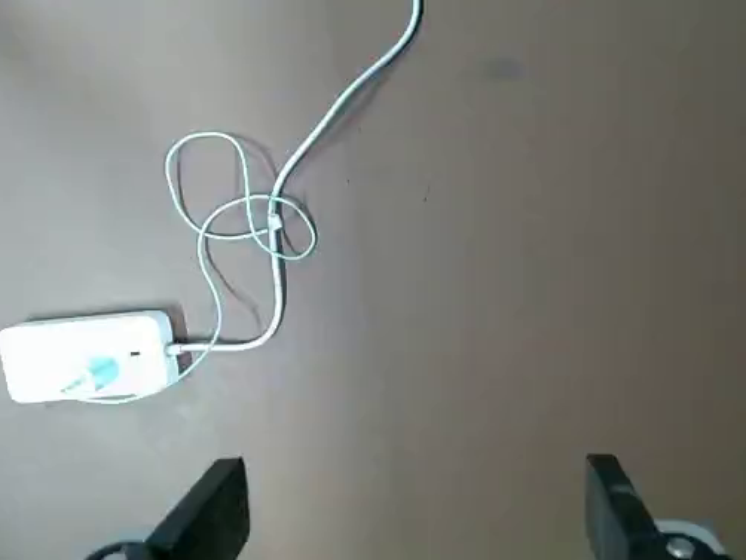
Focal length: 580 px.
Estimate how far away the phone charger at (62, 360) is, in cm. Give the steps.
Physical span ≈ 18.6 cm
Edge pixels: (4, 366), (166, 351)
Span in the image = √((166 - 4)² + (366 - 351)²) = 163 px
Depth = focal length × physical span / span in the image = 580 × 18.6 / 163 = 66.2 cm
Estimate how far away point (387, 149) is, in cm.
61.6
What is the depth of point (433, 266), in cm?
63.4
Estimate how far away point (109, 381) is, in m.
0.628
